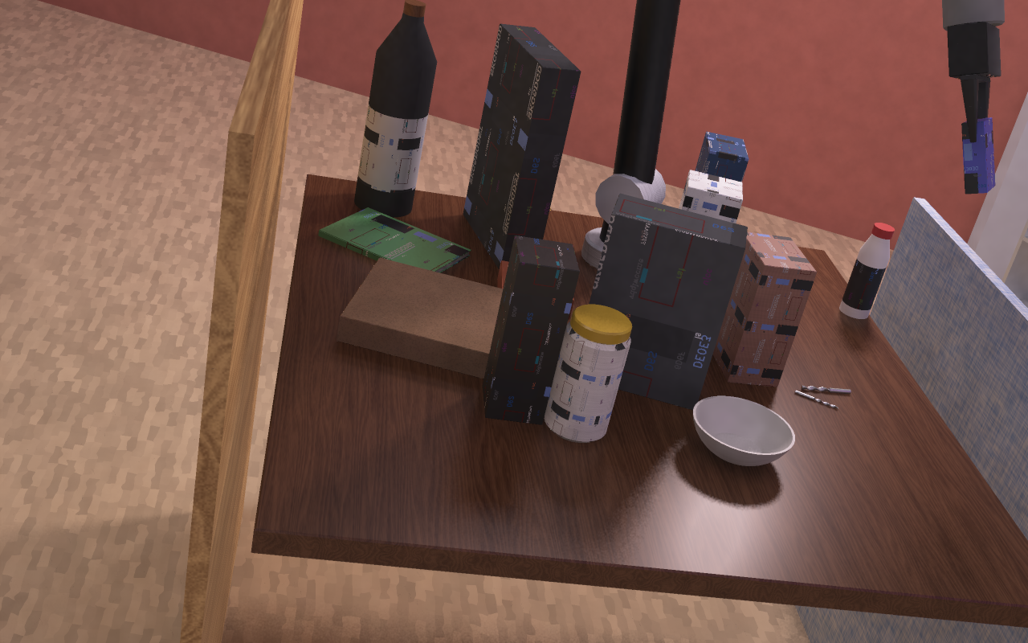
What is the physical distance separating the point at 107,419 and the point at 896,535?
1.586 metres

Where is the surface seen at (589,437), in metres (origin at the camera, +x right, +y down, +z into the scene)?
(0.086, 0.131, 1.417)

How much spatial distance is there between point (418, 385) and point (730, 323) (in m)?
0.432

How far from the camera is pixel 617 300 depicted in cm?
149.7

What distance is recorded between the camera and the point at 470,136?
422.0 centimetres

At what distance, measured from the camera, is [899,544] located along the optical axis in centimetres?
137.0

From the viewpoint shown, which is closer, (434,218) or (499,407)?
(499,407)

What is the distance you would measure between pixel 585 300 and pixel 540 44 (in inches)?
14.11

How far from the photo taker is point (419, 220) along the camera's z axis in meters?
1.879

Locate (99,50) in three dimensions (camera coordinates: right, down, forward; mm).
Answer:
(-1402, -916, 4249)

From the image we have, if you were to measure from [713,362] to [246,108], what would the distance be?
2.709 feet

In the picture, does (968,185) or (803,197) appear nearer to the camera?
(968,185)

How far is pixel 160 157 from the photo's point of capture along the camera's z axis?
3.558 metres

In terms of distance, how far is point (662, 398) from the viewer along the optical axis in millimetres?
1540

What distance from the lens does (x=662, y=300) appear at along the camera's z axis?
148.5 cm

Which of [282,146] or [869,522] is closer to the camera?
[869,522]

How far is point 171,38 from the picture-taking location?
4.496 m
